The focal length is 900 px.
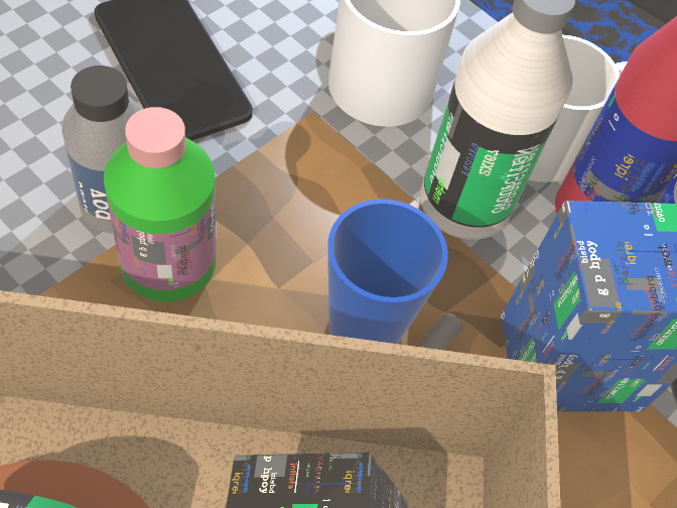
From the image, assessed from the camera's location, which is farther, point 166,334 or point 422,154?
point 422,154

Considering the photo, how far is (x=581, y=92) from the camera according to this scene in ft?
2.085

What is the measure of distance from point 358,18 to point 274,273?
0.173 metres

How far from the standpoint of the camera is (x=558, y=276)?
0.474 m

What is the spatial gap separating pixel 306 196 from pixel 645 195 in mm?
219

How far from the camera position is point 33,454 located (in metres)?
0.495

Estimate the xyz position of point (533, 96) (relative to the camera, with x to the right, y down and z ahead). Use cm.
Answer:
(10.7, -8.6, 49.1)

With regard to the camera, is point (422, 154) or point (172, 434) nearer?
point (172, 434)

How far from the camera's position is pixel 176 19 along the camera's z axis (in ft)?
2.206

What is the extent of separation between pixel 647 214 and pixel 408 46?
199 mm

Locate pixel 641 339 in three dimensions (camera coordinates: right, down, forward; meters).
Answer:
(0.156, 0.044, 0.461)

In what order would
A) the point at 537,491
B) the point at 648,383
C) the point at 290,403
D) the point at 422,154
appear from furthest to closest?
the point at 422,154 > the point at 648,383 > the point at 290,403 > the point at 537,491

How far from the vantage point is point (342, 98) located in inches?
25.44

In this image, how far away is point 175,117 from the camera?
1.534 feet

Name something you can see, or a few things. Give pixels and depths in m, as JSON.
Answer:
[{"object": "bottle", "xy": [162, 208], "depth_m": 0.477}, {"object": "cup", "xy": [382, 266], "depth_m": 0.542}, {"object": "box", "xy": [621, 300], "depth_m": 0.437}]

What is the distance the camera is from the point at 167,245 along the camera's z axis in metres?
0.501

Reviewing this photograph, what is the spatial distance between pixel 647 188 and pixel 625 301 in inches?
5.78

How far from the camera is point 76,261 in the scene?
565 mm
